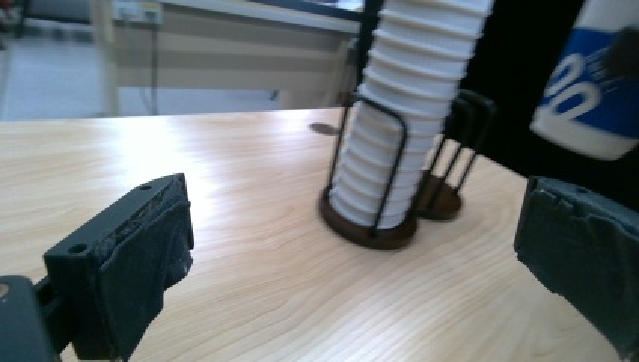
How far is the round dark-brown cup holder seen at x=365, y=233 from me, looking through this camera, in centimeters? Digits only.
30.5
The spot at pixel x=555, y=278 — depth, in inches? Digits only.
3.1
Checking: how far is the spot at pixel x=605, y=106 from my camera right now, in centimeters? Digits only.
19.7
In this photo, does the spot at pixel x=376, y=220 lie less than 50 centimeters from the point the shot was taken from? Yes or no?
yes
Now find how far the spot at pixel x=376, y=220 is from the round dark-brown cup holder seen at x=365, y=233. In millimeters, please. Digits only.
18
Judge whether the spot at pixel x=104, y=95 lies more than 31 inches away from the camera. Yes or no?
yes
